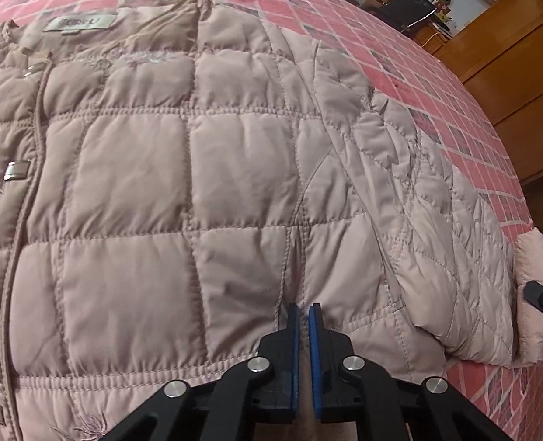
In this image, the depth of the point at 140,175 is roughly 11.3 cm.
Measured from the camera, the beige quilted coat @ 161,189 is 11.5 cm away.
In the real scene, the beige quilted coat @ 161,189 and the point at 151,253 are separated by 3.0 cm, point to point.
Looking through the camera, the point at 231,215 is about 12.1 cm away.
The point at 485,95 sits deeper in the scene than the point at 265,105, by 97.6 cm.
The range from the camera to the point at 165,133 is 12.5 cm.
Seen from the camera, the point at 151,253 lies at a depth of 10.3 cm.
